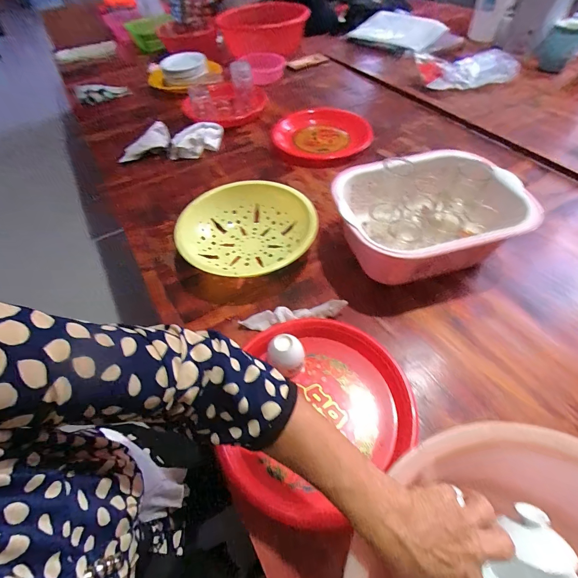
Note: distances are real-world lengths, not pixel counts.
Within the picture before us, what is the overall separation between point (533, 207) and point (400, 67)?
1.026 meters

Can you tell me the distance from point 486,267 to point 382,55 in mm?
1127

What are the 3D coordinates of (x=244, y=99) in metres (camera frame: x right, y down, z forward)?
(-0.149, -0.635, 1.066)

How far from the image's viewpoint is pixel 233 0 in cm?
151.5

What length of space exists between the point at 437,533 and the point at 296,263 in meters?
0.454

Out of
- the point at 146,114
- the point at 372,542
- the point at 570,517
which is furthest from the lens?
the point at 146,114

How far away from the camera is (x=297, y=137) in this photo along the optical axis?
2.855ft

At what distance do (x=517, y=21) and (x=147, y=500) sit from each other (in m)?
1.707

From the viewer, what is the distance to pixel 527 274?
556 mm

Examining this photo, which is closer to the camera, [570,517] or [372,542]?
[372,542]

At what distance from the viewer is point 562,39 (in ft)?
3.366

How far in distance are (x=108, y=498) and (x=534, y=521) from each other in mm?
400

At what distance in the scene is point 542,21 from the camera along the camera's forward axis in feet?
3.480

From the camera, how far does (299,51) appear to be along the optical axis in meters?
1.404

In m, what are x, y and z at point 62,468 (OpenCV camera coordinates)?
(-0.164, 0.130, 0.230)

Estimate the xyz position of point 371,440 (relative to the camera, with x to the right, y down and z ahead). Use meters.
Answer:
(0.106, 0.195, 0.409)

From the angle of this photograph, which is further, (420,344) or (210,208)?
(210,208)

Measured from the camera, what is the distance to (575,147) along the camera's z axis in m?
0.803

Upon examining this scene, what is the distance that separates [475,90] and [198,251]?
38.67 inches

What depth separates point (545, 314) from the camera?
520 mm

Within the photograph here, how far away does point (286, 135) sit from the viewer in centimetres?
86.5

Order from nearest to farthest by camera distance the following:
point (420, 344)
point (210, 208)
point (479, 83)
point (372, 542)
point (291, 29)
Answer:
point (372, 542)
point (420, 344)
point (210, 208)
point (479, 83)
point (291, 29)

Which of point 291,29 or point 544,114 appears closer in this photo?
point 544,114
